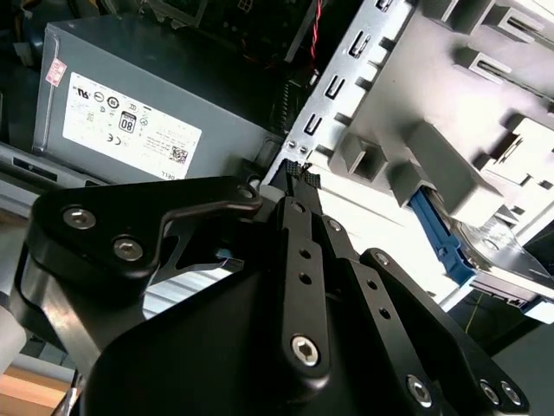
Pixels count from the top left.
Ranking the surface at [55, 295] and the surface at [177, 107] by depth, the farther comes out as the surface at [177, 107].
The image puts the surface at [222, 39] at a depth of 29.9 cm.
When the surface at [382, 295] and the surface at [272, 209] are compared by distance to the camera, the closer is the surface at [382, 295].
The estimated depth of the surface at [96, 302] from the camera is 6.9 cm.
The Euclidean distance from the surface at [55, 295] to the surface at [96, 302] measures 0.8 cm.
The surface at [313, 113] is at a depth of 17.9 cm.
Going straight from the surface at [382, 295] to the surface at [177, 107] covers 15.7 cm.
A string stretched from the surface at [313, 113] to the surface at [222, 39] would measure 16.9 cm.
